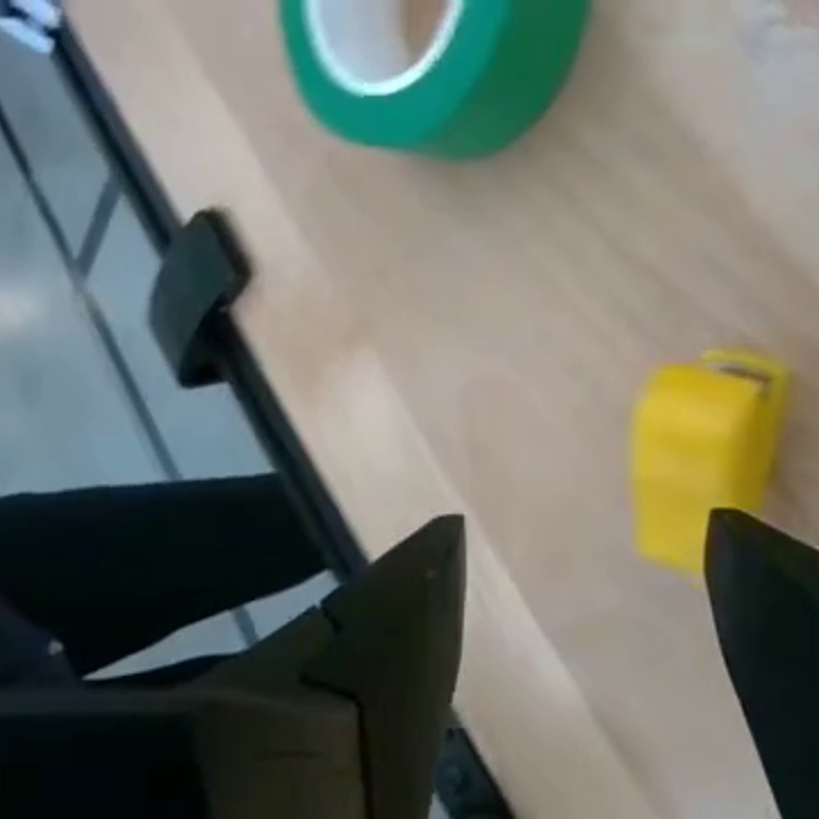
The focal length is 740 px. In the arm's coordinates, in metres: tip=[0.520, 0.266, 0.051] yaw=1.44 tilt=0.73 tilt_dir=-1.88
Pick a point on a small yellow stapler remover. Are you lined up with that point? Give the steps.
Small yellow stapler remover: pixel (704, 458)
Spot straight below the gripper: (657, 500)
Offset right in the image ≈ 0.008 m
Offset up in the image ≈ 0.009 m
Image right, in the arm's axes = (cos(yaw), sin(yaw)) = (cos(1.44), sin(1.44)) = (0.130, 0.991)
Image up, in the arm's axes = (-sin(yaw), cos(yaw)) = (-0.991, 0.130)
Move = offset right * image right + offset up * image up = 0.008 * (0.130, 0.991) + 0.009 * (-0.991, 0.130) = (-0.008, 0.009) m
Target = tip + move = (0.520, 0.266) + (-0.008, 0.009) = (0.512, 0.275) m
Distance to move = sqrt((-0.008)^2 + 0.009^2) = 0.012 m
Lined up (within 0.02 m)? 0.012 < 0.02, so yes
